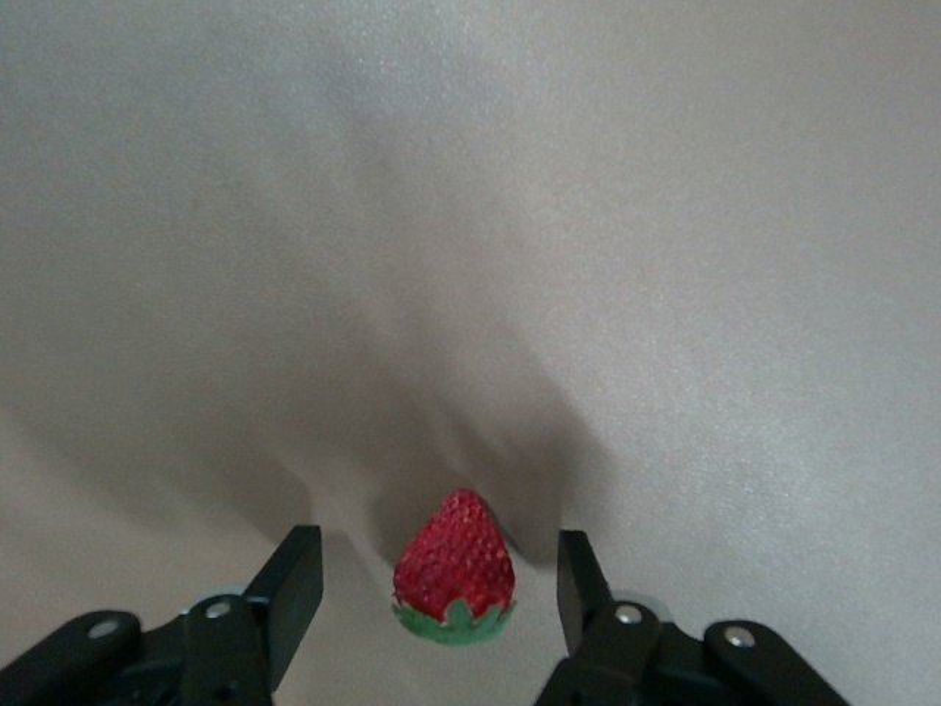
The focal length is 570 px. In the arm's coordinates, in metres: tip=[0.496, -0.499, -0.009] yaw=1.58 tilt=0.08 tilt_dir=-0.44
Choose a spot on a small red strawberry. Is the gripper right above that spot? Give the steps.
Small red strawberry: pixel (456, 581)
Spot straight below the gripper: (439, 574)
Error right in the image ~ 0.008 m
Error up in the image ~ 0.016 m
Image right, in the arm's axes = (cos(yaw), sin(yaw)) = (cos(1.58), sin(1.58)) = (-0.009, 1.000)
Image up, in the arm's axes = (-sin(yaw), cos(yaw)) = (-1.000, -0.009)
Move = error right * image right + error up * image up = 0.008 * (-0.009, 1.000) + 0.016 * (-1.000, -0.009) = (-0.016, 0.008) m
New position = tip + move = (0.496, -0.499) + (-0.016, 0.008) = (0.480, -0.491) m
Distance to move = sqrt((-0.016)**2 + 0.008**2) = 0.018 m
Lined up (within 0.02 m)? 0.018 < 0.02, so yes
